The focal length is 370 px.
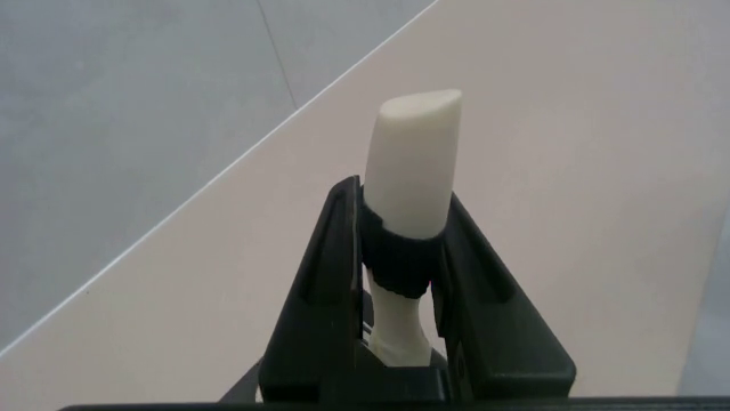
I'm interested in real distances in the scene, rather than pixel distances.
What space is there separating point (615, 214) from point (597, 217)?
0.90 inches

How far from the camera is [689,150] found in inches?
20.11

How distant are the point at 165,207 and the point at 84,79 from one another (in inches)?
7.51

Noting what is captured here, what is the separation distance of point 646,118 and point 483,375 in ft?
2.206

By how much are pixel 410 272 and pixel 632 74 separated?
756 millimetres

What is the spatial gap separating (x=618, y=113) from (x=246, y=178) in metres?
0.593

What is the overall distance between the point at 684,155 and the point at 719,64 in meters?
0.264

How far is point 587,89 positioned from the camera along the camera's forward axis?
0.630 metres

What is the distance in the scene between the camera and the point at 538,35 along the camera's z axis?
30.48 inches

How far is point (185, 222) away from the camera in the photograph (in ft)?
1.784

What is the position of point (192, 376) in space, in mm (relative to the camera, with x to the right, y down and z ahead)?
(-179, 177, 391)

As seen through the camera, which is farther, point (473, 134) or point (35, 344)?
point (473, 134)

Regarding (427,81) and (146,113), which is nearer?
(146,113)

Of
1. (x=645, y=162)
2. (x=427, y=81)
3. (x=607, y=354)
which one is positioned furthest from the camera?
(x=427, y=81)

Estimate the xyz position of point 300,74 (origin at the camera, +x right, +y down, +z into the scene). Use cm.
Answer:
(-10.5, -22.7, 63.3)

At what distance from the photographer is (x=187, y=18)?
452mm

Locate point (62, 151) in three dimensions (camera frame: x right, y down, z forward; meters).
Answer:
(-0.324, -0.062, 0.401)

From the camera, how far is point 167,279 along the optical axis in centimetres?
47.9

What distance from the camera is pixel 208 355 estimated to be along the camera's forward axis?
405 mm

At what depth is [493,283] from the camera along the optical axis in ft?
0.256

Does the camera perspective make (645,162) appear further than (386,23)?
No

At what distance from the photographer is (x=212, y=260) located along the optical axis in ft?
1.606

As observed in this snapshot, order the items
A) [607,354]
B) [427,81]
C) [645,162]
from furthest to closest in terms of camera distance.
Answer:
[427,81] → [645,162] → [607,354]
